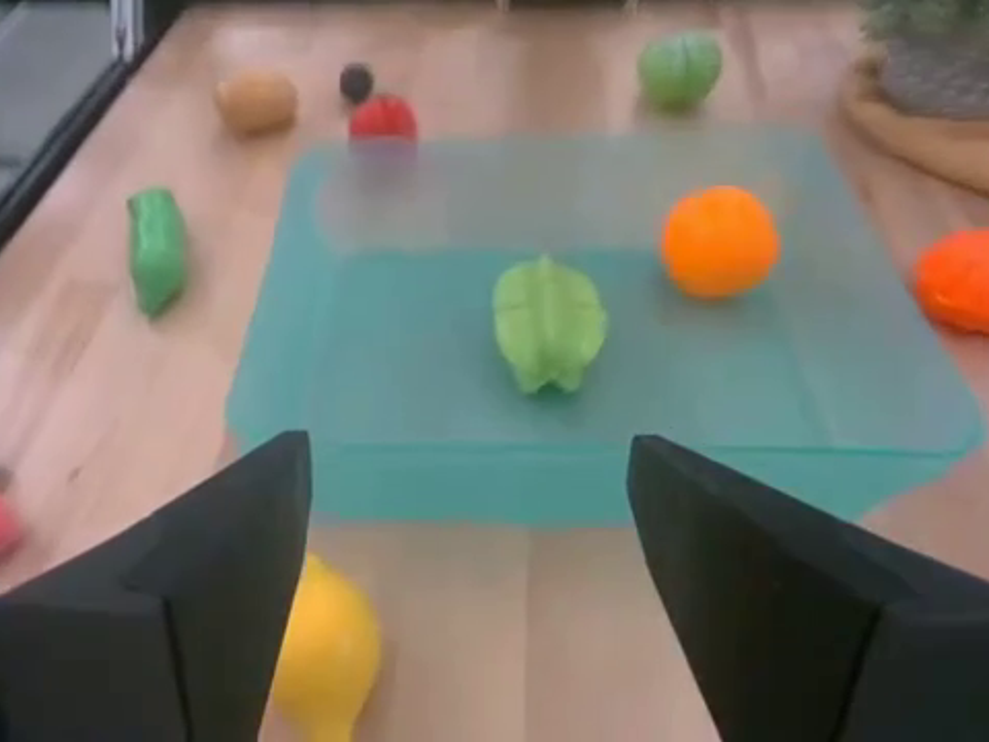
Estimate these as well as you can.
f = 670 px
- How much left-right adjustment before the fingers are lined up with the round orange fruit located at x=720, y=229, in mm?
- right: 138 mm
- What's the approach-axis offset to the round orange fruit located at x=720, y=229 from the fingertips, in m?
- approximately 0.221 m
